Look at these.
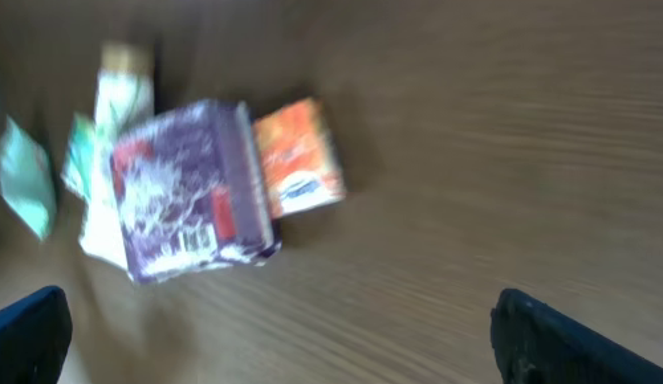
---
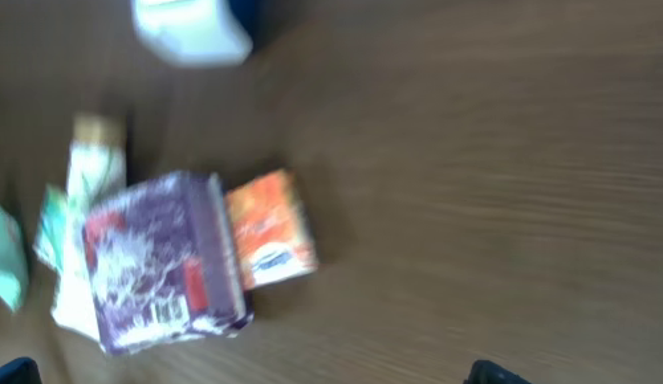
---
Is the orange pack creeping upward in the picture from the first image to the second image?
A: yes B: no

B

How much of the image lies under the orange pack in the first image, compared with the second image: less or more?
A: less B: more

B

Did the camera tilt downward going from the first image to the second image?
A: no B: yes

A

